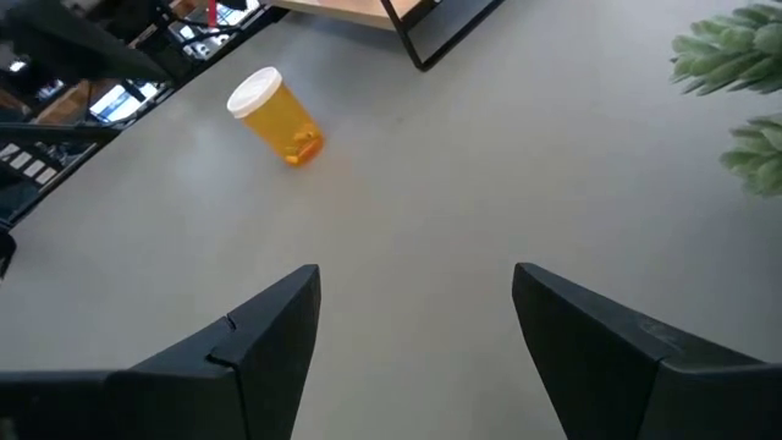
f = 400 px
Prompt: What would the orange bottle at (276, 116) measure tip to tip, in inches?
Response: About 2.9 inches, I think.

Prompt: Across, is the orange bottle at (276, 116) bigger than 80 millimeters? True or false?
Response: False.

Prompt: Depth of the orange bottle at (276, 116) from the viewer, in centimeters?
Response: The camera is 28.5 centimeters from the orange bottle at (276, 116).

